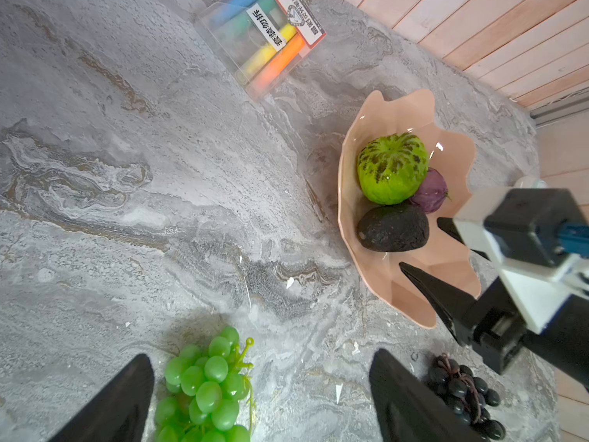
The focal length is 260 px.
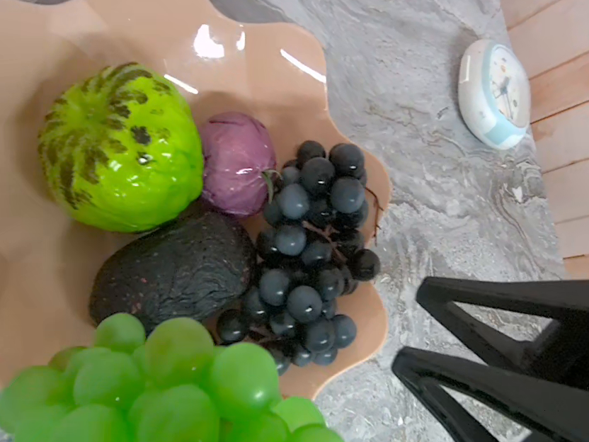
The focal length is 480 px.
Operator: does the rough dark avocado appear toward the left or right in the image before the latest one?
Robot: right
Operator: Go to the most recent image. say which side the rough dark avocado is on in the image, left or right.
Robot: left
